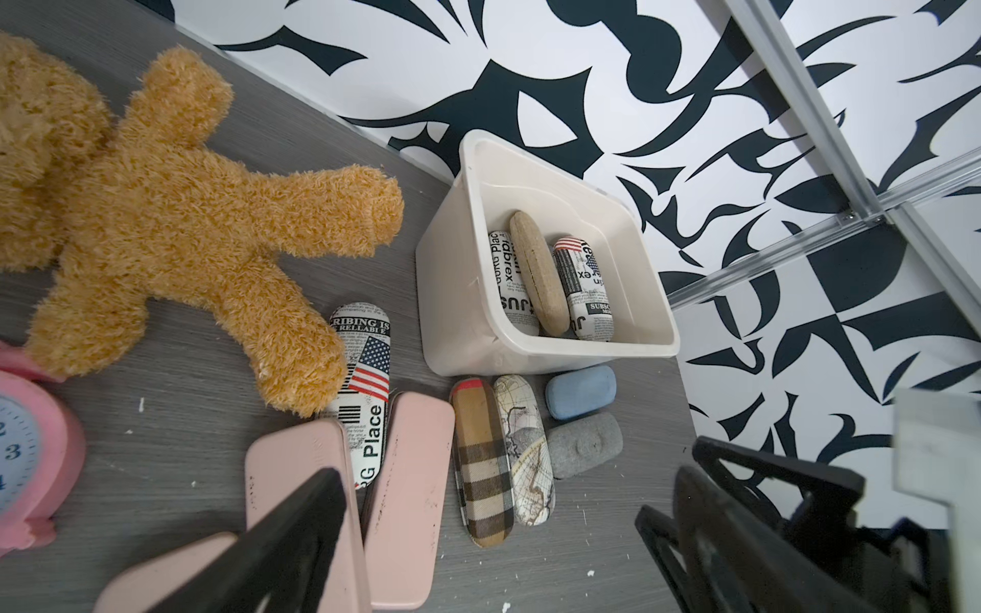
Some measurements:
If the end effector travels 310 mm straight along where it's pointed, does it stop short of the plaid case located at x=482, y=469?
no

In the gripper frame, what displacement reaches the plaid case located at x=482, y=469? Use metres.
left 0.018 m, down 0.226 m, forward 0.181 m

